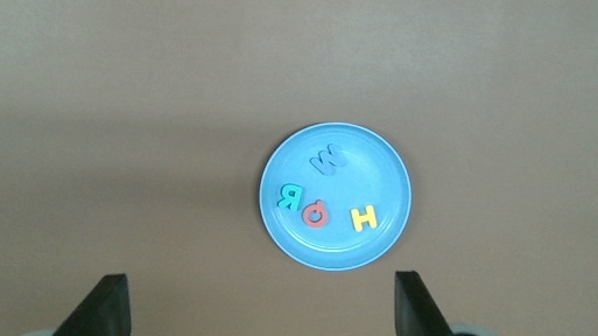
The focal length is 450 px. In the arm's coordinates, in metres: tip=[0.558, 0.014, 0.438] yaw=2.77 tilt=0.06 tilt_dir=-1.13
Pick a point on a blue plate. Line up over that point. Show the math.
Blue plate: at (377, 172)
Where the gripper would land: (294, 135)
Offset right in the picture: about 0.107 m
Offset up in the picture: about -0.052 m
Picture right, in the arm's axes = (cos(yaw), sin(yaw)) = (cos(2.77), sin(2.77)) = (-0.932, 0.363)
Picture up, in the arm's axes = (-sin(yaw), cos(yaw)) = (-0.363, -0.932)
Move = offset right * picture right + offset up * picture up = 0.107 * (-0.932, 0.363) + (-0.052) * (-0.363, -0.932) = (-0.081, 0.087) m
New position = tip + move = (0.558, 0.014) + (-0.081, 0.087) = (0.477, 0.101) m
Distance to move = sqrt((-0.081)^2 + 0.087^2) = 0.119 m
Lined up before moving (within 0.02 m)? 0.119 >= 0.02, so no
